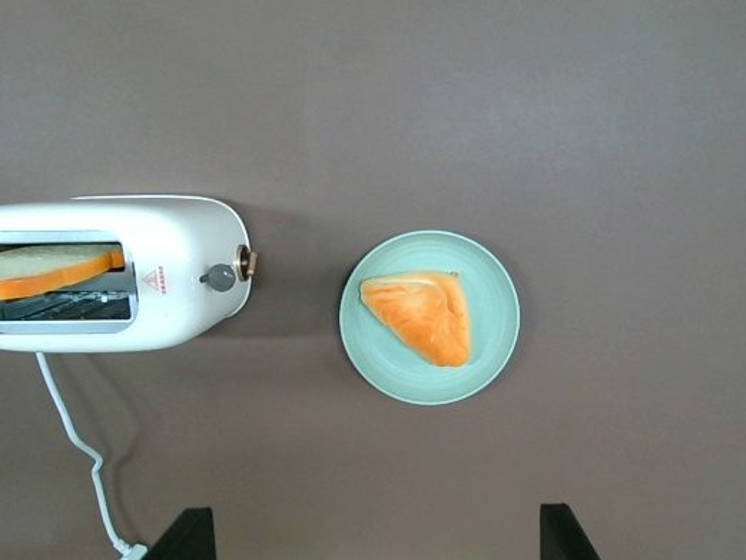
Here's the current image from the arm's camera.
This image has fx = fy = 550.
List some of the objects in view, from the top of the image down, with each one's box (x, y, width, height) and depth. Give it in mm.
light green plate: [339, 231, 181, 174], 637 mm
bread slice: [361, 271, 110, 96], 582 mm

